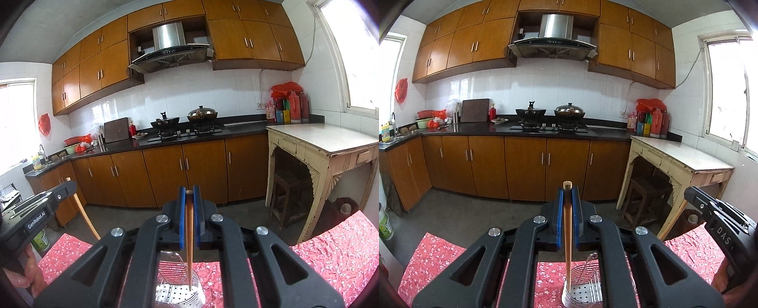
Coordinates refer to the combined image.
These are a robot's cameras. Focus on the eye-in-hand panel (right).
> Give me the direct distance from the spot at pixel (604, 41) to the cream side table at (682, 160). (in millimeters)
1308 millimeters
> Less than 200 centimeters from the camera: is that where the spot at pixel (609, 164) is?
Yes.
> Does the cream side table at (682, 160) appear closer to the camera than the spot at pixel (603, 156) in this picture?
Yes.
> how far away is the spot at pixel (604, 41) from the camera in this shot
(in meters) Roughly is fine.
1.13 meters or so.
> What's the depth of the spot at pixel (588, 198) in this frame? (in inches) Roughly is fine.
That's 58 inches.
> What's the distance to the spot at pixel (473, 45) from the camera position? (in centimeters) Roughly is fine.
The depth is 96 centimeters.
